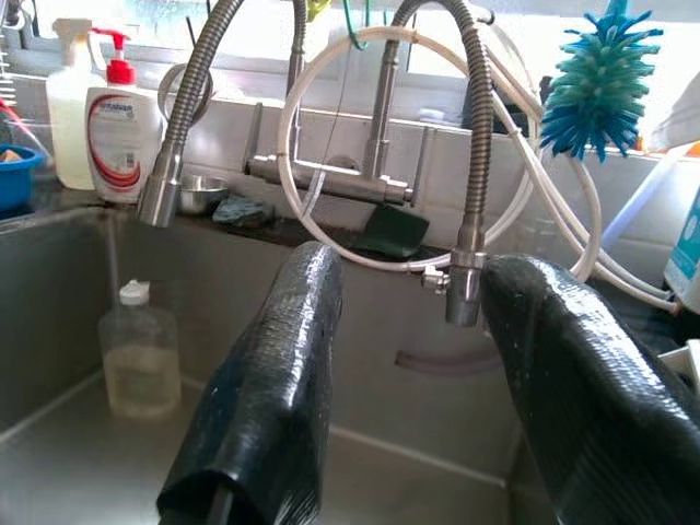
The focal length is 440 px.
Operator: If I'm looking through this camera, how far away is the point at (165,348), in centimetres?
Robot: 48.9 cm
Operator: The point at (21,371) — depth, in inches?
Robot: 18.1 in
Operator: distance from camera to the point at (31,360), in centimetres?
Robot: 46.9 cm
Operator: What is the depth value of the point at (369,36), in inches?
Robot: 15.4 in
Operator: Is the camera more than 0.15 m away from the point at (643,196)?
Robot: yes
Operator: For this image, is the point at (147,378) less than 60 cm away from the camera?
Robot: yes
